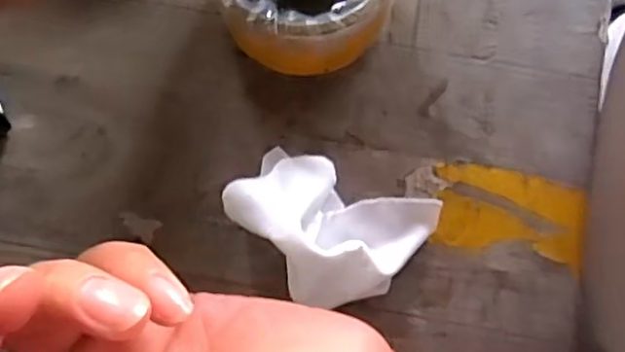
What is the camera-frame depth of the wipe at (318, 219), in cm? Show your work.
Edges: (222, 191), (408, 260)
Actual size across the line of sight ~ 8.6 cm
Size in pixels = sqrt((408 - 222)**2 + (260 - 191)**2) = 198 px
Focal length ~ 620 px
Depth = focal length * actual size / size in pixels = 620 * 8.6 / 198 = 26.9 cm
